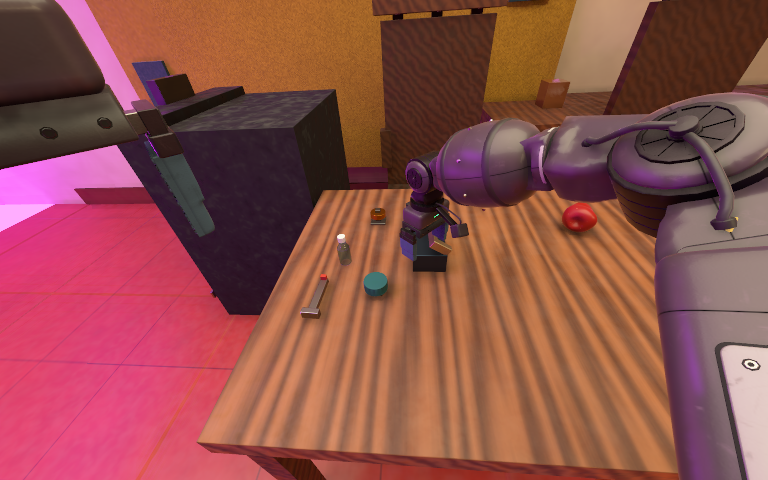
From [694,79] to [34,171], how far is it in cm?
511.1

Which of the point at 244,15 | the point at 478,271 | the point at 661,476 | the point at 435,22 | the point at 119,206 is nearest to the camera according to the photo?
the point at 661,476

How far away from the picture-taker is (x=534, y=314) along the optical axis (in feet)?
2.035

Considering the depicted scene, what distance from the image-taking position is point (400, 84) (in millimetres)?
1387

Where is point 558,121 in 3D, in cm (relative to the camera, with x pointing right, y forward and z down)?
(93.4, 144.7, -63.5)

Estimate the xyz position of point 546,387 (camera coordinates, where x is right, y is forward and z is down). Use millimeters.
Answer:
(299, 497, 271)

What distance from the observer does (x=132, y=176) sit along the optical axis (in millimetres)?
2621

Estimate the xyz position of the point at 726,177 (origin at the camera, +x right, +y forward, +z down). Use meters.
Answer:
(0.225, 0.178, -0.041)

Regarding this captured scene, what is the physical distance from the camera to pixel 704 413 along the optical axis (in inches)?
5.35

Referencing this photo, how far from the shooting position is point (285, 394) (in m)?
0.512

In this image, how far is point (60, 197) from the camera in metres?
2.834

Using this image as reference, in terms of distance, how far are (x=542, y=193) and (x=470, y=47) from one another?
31.14 inches

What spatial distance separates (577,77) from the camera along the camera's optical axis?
1.895 metres

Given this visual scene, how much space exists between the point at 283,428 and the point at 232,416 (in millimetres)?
101

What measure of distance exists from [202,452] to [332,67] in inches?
85.22

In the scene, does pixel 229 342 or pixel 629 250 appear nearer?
pixel 629 250

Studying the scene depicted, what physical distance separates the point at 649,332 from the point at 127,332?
7.491 feet

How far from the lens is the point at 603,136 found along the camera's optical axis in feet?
0.827

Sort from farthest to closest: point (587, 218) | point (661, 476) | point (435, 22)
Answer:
point (435, 22)
point (587, 218)
point (661, 476)

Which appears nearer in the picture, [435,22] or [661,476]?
[661,476]

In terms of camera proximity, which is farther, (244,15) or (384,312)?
(244,15)

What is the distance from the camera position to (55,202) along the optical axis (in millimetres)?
2879

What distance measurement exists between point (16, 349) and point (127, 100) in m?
1.867
